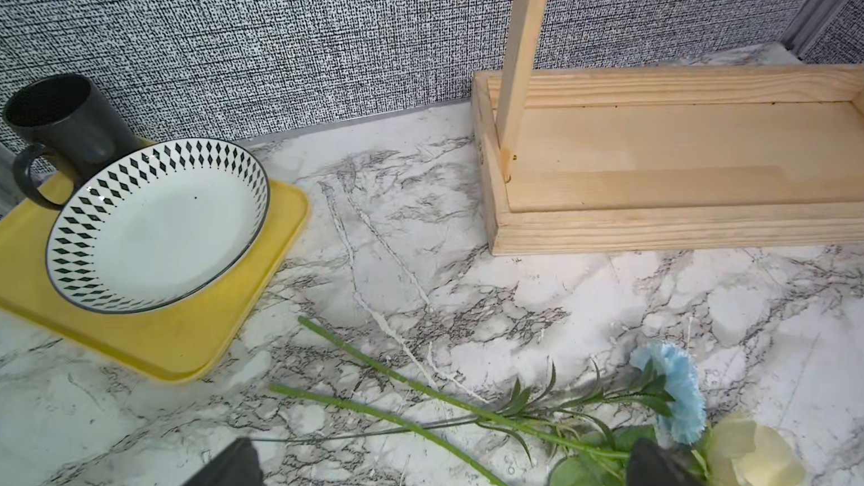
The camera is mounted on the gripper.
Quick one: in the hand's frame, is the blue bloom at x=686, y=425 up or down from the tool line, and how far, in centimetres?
Down 15.9cm
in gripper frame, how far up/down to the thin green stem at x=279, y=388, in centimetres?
Down 15.8cm
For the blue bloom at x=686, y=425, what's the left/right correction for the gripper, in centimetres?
Right 19.2cm
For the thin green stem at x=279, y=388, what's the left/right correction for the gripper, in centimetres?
Left 13.1cm
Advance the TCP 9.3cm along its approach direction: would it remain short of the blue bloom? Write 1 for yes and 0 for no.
1
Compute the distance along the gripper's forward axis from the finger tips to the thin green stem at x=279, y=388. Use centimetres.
16.8cm
